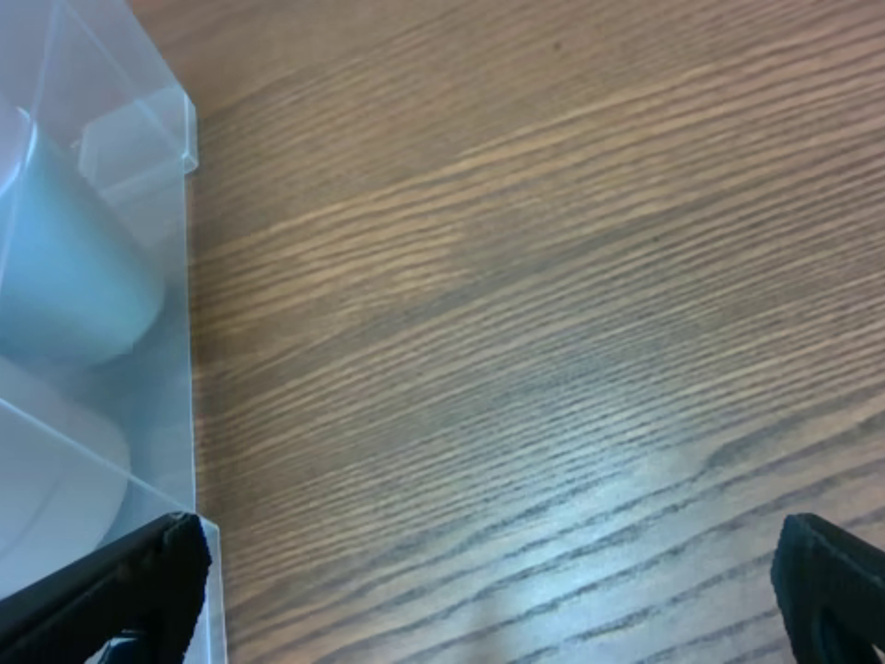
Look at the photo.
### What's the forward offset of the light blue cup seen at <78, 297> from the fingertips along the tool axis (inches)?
Around 4.6 in forward.

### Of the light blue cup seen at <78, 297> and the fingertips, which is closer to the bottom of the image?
The fingertips are nearer the bottom of the image than the light blue cup seen at <78, 297>.

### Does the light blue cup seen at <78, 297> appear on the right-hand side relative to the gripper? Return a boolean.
False

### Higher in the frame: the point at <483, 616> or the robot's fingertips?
In the frame, the robot's fingertips appear higher than the point at <483, 616>.

